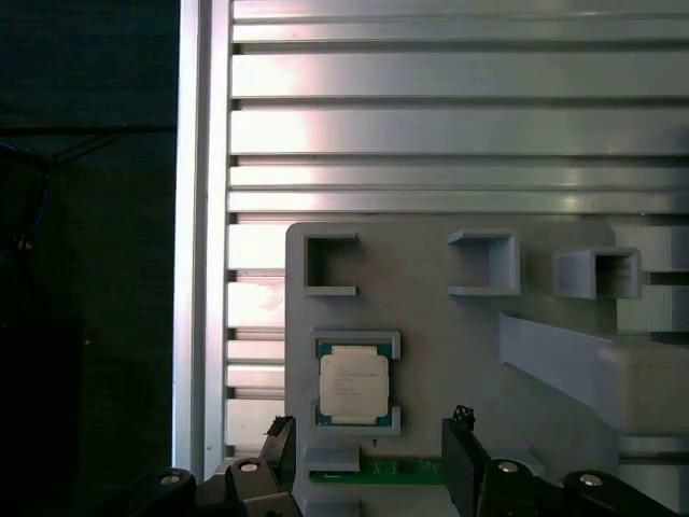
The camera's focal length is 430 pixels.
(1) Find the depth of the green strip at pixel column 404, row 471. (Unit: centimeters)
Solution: 26.3 cm
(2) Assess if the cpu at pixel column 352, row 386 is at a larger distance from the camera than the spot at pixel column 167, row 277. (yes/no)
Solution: no
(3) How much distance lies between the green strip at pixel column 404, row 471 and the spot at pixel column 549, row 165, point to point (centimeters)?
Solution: 22.2 cm
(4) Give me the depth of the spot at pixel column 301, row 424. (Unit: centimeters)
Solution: 28.1 cm
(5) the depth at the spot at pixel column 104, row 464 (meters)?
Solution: 1.145 m
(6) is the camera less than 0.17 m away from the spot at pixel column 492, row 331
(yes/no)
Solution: no
